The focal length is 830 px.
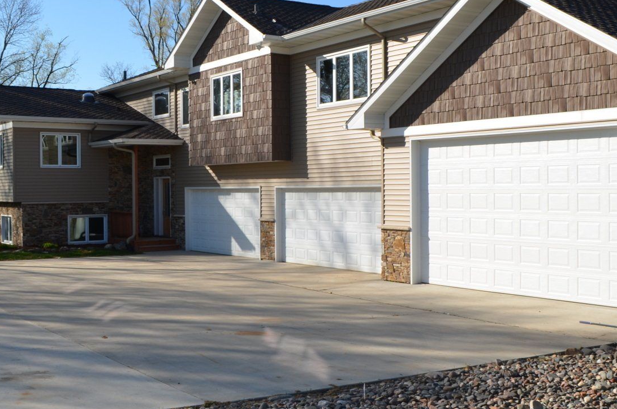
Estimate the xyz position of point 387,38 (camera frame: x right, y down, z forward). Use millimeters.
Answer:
(1670, -3510, 17454)

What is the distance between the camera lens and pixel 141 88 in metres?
27.9

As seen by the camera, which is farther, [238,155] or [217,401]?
[238,155]

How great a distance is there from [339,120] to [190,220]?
311 inches

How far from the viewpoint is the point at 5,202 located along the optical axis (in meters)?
26.4

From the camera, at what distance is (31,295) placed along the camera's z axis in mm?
14649

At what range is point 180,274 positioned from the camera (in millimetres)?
18339

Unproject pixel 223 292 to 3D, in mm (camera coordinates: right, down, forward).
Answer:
(-1537, 1575, 14973)

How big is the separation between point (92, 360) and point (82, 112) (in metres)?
18.9

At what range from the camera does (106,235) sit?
2695 cm

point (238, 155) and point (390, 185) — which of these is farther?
point (238, 155)

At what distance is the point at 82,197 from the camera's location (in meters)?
26.5

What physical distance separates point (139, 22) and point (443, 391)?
39971mm

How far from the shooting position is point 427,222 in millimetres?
15276

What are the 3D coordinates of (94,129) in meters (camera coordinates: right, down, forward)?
(-6.86, -2.40, 26.63)

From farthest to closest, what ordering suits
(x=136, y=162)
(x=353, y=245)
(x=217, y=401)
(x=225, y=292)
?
(x=136, y=162) → (x=353, y=245) → (x=225, y=292) → (x=217, y=401)

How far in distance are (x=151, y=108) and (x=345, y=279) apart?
12.9 metres

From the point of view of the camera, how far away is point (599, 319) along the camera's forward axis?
11.3m

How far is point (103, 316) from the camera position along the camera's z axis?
12.1m

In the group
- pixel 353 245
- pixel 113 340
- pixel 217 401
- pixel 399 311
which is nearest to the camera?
pixel 217 401

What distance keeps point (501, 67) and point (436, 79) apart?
1.52 m

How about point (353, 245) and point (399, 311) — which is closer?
point (399, 311)

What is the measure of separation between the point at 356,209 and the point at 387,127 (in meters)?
3.20
